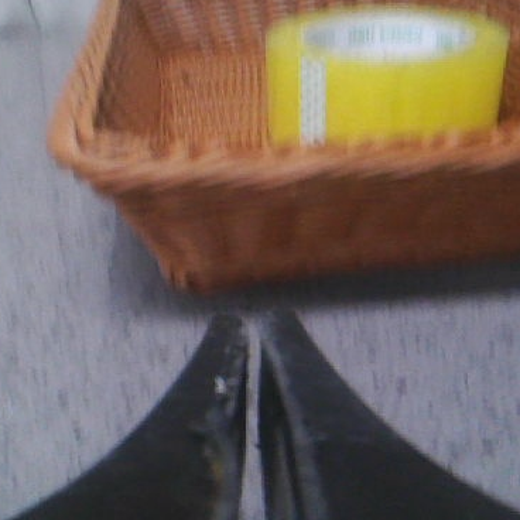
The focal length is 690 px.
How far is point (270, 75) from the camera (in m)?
0.32
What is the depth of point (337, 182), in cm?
20.4
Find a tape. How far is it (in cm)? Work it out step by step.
Pixel: (387, 75)
Edge pixels: (268, 77), (503, 70)
Apparent size = √((503 − 268)² + (77 − 70)²) = 235 px
True size ≈ 10.1 cm
Depth = focal length × true size / apparent size = 690 × 10.1 / 235 = 29.7 cm
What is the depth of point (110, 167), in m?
0.20
